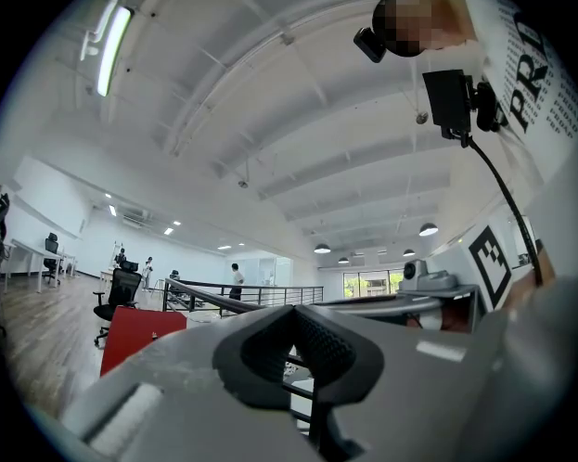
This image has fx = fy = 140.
Checking: how far is point (340,254) from point (193,256)? (in metres) Digits only.
Answer:
6.34
What's the camera's distance to point (193,256)? (in metres) Digits only.
Answer:
5.33
point (340,254) further than 10 m from cam
Return a boolean.
Answer:
false
I'm trying to tell which is farther from the camera, point (314,183) or point (302,235).
Answer:
point (302,235)
Is point (264,280) nearer to the camera than point (183,214), or the other way round?
Answer:
point (183,214)
How far is point (176,174) from where the picture was taken? (in metres) Digits only.
Answer:
2.17
